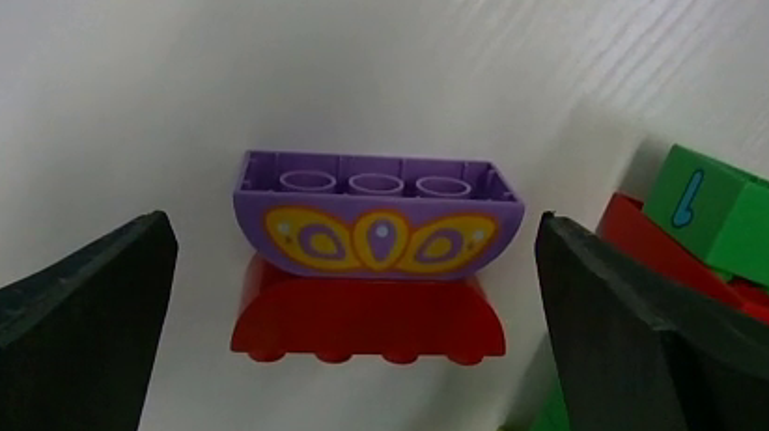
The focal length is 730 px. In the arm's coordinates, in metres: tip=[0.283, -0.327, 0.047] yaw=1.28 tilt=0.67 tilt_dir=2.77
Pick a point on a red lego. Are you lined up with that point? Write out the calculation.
Red lego: at (335, 319)
Going straight down, the gripper lands at: (351, 216)
Gap right in the image ≈ -0.004 m
Gap up in the image ≈ -0.024 m
Image right, in the arm's axes = (cos(yaw), sin(yaw)) = (cos(1.28), sin(1.28)) = (0.287, 0.958)
Image up, in the arm's axes = (-sin(yaw), cos(yaw)) = (-0.958, 0.287)
Move = gap right × image right + gap up × image up = -0.004 × (0.287, 0.958) + (-0.024) × (-0.958, 0.287) = (0.022, -0.011) m
New position = tip + move = (0.283, -0.327) + (0.022, -0.011) = (0.305, -0.338) m
Distance to move = √(0.022² + (-0.011)²) = 0.025 m
Lined up (within 0.02 m)? 0.025 ≥ 0.02, so no
